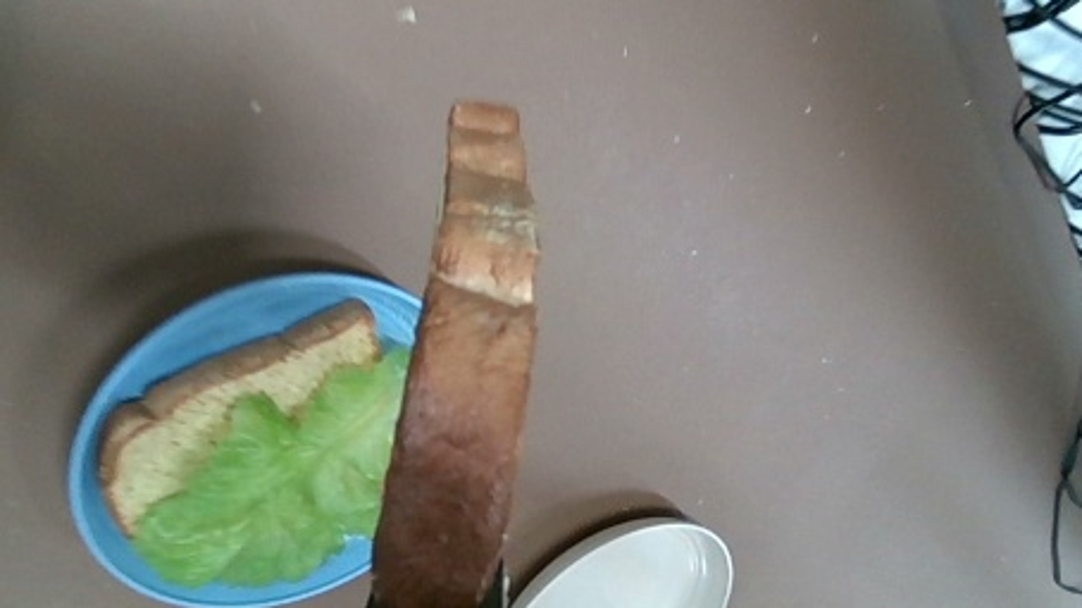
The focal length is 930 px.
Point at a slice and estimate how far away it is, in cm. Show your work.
Location: (163, 435)
Endpoints: (103, 487), (359, 303)
Size in the image = √((359 - 103)² + (487 - 303)²) = 315 px
Actual size ≈ 14.5 cm
Depth = focal length · actual size / size in the image = 930 · 14.5 / 315 = 42.8 cm
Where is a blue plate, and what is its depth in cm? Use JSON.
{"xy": [253, 311], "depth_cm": 43.5}
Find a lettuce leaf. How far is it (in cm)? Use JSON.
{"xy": [289, 487], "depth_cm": 46.7}
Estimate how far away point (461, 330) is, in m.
0.133
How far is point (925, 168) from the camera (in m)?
0.616
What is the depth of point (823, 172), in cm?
57.5
